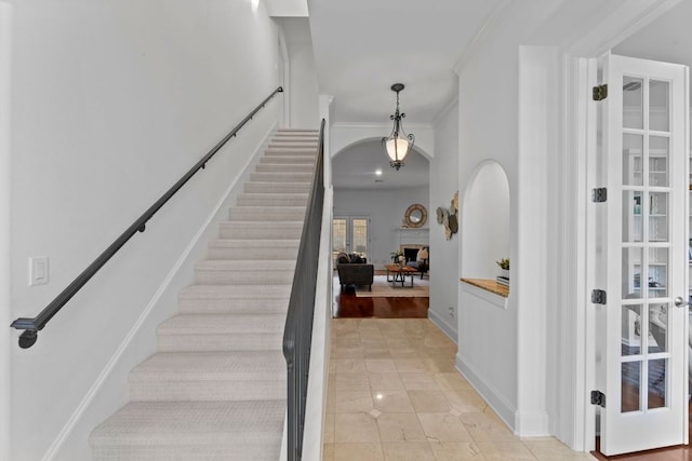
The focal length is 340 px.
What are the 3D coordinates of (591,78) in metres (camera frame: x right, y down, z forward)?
(1.57, -0.97, 2.18)

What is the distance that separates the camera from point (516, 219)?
2416 millimetres

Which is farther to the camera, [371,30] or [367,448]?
[371,30]

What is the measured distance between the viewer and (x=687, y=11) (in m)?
2.28

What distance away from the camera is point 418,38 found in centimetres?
300

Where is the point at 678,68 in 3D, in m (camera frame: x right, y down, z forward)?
(2.18, -1.06, 2.23)

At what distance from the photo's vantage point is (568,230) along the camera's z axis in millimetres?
2215

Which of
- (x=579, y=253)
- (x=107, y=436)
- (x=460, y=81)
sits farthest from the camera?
(x=460, y=81)

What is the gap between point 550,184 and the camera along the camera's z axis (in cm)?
235

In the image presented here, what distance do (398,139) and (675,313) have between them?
9.42 ft

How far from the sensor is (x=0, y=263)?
122cm

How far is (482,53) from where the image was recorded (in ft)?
9.77

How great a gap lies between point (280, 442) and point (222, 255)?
1.74 m

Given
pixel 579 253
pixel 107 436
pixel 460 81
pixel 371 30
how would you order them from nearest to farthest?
1. pixel 107 436
2. pixel 579 253
3. pixel 371 30
4. pixel 460 81

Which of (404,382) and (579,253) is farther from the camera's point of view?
(404,382)

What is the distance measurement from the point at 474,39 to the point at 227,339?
10.3 feet

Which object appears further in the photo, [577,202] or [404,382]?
[404,382]

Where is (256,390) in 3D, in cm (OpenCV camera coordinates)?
(-49, 88, 188)

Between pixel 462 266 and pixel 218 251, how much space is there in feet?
7.77

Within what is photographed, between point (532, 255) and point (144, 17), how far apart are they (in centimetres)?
296

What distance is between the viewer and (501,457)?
212 cm

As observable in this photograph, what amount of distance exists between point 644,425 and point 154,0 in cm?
415

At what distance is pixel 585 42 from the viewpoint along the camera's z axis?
2.10m
